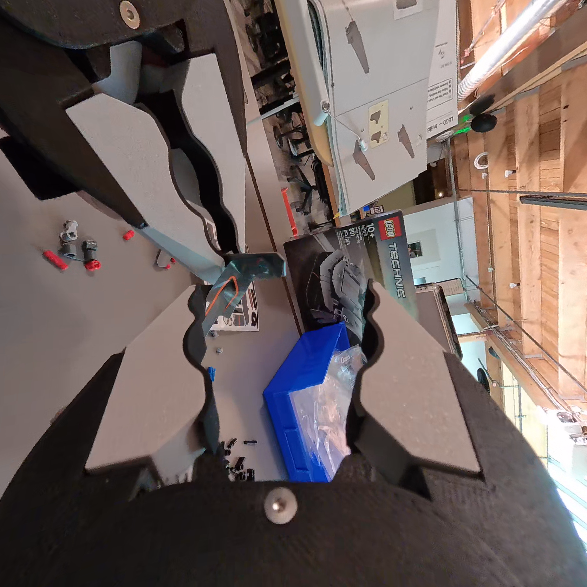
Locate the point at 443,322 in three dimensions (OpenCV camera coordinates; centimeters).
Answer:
(45.7, 9.3, 88.2)

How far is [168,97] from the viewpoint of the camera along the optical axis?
0.366 feet

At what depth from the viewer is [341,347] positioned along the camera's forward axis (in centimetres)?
67.1

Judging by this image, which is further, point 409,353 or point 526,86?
point 526,86

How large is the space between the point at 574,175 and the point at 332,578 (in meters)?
5.275

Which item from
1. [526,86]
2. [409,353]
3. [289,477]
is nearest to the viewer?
[409,353]

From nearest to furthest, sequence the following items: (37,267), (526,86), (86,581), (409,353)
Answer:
(86,581), (409,353), (37,267), (526,86)

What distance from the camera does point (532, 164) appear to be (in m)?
4.789

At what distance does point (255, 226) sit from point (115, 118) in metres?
0.447

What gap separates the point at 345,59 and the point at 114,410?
1.442ft

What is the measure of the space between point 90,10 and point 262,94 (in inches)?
150.33

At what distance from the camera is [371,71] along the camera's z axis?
1.280ft

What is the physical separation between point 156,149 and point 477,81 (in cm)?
617.4

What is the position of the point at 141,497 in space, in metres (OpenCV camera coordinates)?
(-0.027, 0.036, 0.047)

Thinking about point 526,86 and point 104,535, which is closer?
point 104,535

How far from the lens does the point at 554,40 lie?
242.8cm

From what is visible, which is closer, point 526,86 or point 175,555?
point 175,555

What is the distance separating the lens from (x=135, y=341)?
0.089 meters

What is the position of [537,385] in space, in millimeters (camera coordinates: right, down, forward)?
(4242, 1634, 4989)

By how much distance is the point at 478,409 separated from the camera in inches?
2.81

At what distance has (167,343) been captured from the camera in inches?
3.47

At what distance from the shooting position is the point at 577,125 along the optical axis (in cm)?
356.7
